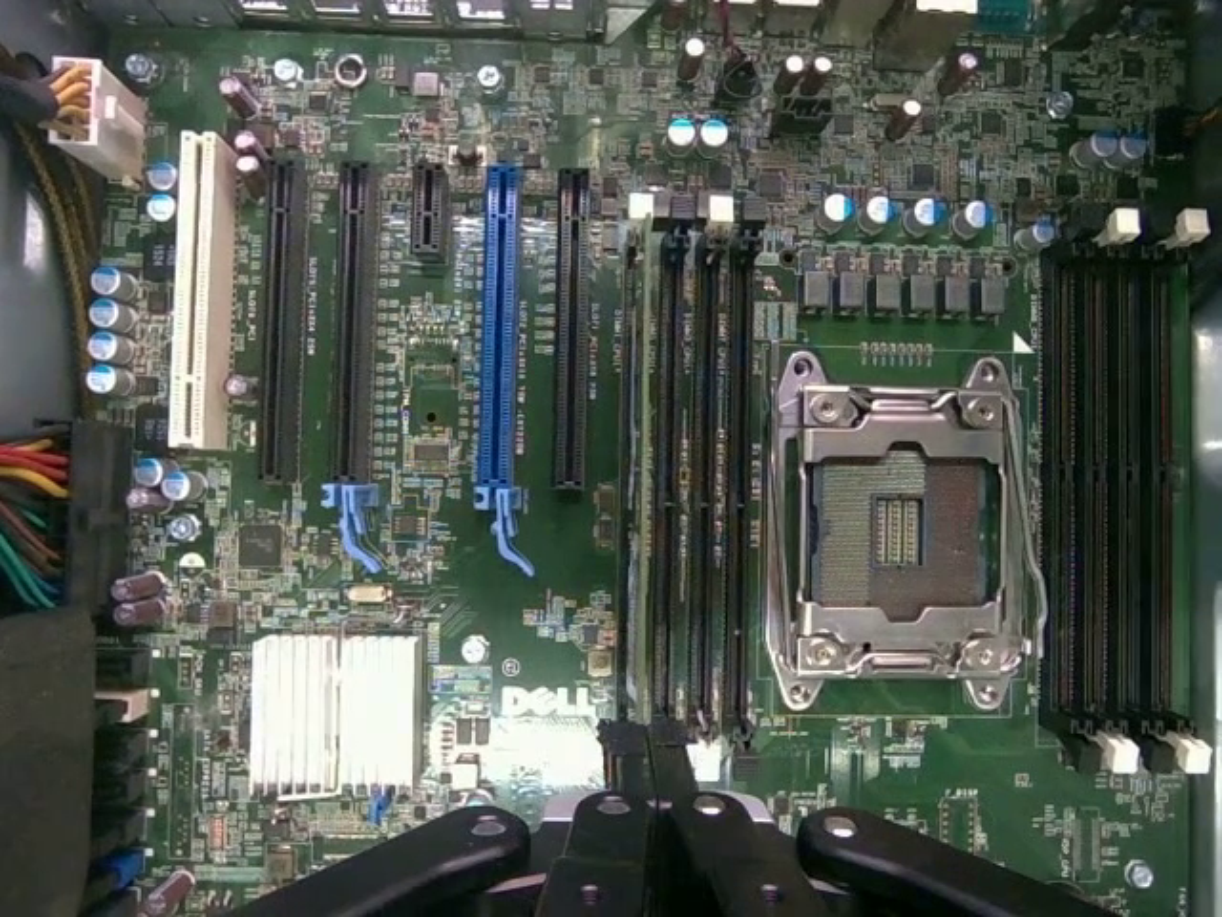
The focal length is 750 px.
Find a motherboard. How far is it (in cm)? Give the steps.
Position in the image: (707, 371)
Edges: (137, 468), (1183, 457)
Span in the image = sqrt((1183 - 137)^2 + (468 - 457)^2) = 1046 px
Real span: about 30.4 cm
Depth = focal length * real span / span in the image = 750 * 30.4 / 1046 = 21.8 cm
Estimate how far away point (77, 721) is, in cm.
18.1
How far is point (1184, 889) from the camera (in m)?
0.22
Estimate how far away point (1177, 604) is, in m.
0.22
